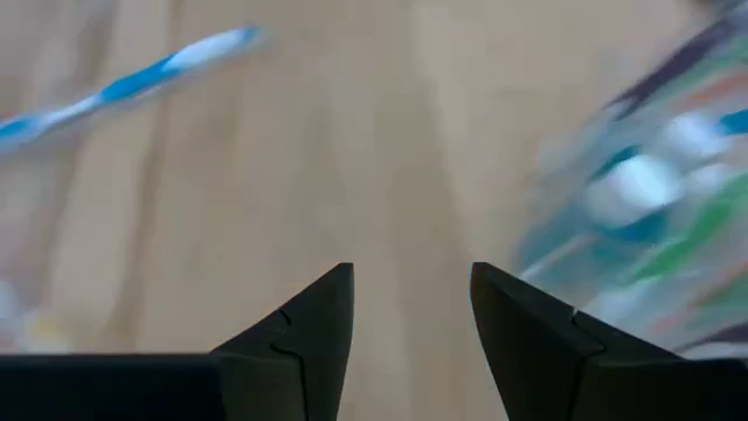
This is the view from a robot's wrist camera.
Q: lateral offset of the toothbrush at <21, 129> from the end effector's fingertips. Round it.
Left 9 inches.
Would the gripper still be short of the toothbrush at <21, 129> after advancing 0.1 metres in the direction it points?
Yes.
